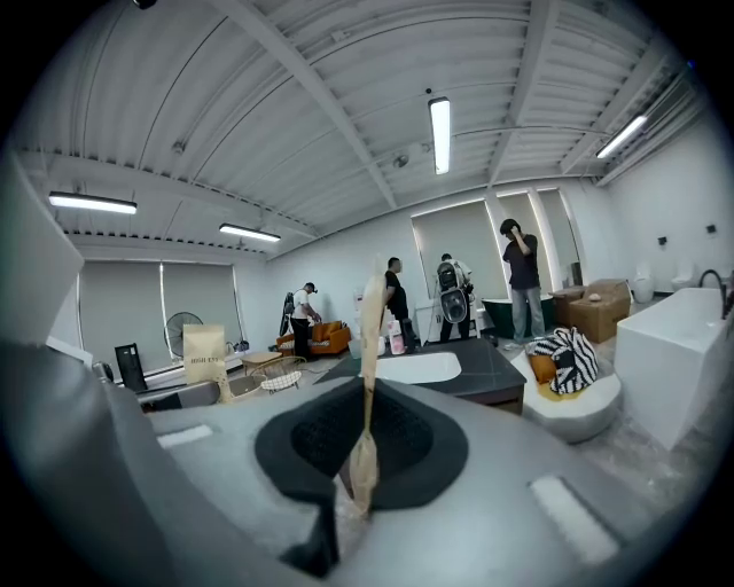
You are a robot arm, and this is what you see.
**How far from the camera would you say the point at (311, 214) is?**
3.2 m

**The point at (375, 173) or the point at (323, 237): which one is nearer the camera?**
The point at (375, 173)

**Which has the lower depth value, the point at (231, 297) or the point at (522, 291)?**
The point at (522, 291)

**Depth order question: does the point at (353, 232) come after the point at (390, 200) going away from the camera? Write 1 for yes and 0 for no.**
1

